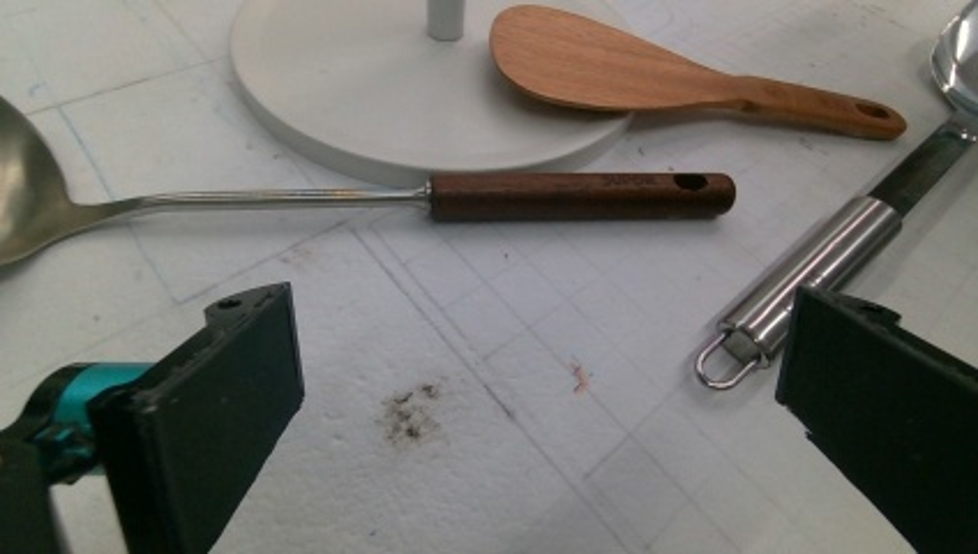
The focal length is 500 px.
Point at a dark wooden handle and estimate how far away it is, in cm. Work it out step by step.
Location: (476, 197)
Endpoints: (430, 197), (734, 197)
Size in pixels = 734 - 430 = 304 px
Physical size ≈ 12.4 cm
Depth = focal length * physical size / size in pixels = 500 * 12.4 / 304 = 20.4 cm
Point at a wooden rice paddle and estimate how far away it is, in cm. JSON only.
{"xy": [573, 61], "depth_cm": 23.6}
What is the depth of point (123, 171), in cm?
19.7
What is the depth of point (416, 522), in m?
0.136
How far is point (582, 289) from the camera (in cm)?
18.7
